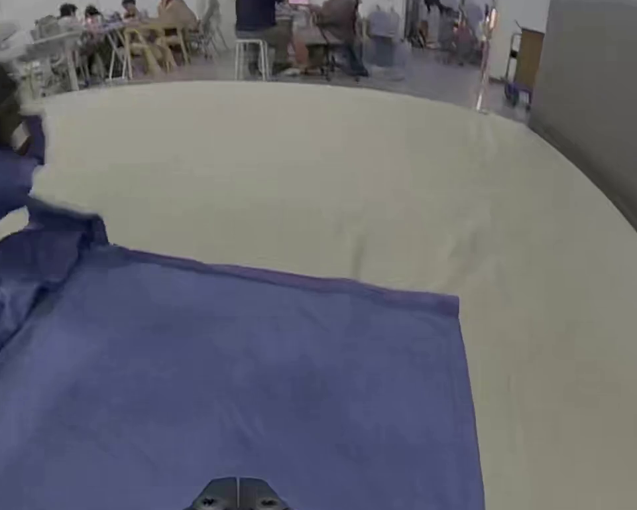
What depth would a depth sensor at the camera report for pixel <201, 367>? 27.2 centimeters
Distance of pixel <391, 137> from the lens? 77.8 centimeters
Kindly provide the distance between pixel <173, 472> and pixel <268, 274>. 21.3 centimeters
